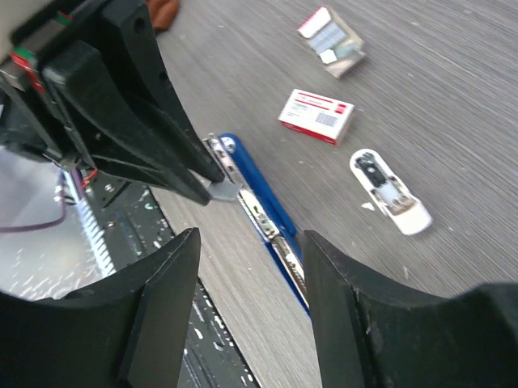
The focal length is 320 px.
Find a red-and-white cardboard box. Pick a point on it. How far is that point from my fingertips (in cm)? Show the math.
Where the fingertips would meet: pixel (250, 235), depth ≈ 14.9 cm
Red-and-white cardboard box: pixel (322, 117), depth ≈ 31.3 cm
Ahead = object depth - fingertip depth = 31.3 - 14.9 = 16.4 cm
Right of the fingertips ≈ 6.9 cm
Down from the fingertips ≈ -9.7 cm
Total distance = √(ahead² + right² + down²) = √(16.4² + 6.9² + (-9.7)²) = 20.3 cm
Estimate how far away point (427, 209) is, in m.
0.268
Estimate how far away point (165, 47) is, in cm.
47.7
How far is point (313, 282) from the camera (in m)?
0.122
